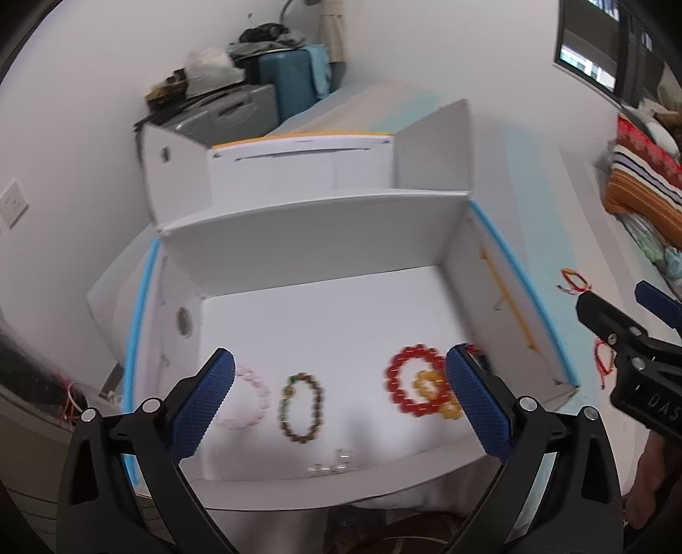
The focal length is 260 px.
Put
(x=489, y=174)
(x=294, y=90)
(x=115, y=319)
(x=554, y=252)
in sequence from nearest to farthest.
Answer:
(x=115, y=319) < (x=554, y=252) < (x=489, y=174) < (x=294, y=90)

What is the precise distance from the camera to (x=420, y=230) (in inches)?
11.23

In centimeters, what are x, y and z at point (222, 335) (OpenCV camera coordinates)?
(-13.4, 6.4, 27.7)

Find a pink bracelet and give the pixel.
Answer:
(252, 405)

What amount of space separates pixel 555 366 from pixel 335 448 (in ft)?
0.69

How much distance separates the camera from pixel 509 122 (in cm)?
84.0

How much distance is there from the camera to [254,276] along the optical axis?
11.53 inches

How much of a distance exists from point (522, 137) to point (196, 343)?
1238 millimetres

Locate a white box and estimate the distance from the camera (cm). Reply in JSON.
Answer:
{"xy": [324, 239], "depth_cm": 26.9}

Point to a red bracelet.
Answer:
[411, 386]

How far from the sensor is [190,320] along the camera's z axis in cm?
25.9

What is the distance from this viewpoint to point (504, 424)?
58 mm

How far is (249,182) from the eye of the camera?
413 millimetres

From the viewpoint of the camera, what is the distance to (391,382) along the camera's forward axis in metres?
0.25

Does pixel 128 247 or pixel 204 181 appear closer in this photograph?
pixel 204 181

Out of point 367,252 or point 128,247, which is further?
point 128,247

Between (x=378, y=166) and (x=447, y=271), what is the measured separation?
0.24 metres

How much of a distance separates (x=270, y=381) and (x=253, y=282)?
0.12 metres

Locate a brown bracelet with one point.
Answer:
(303, 407)

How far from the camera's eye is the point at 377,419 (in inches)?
8.97

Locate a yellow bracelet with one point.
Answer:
[435, 392]

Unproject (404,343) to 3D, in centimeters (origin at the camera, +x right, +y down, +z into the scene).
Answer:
(7.2, 7.0, 27.7)
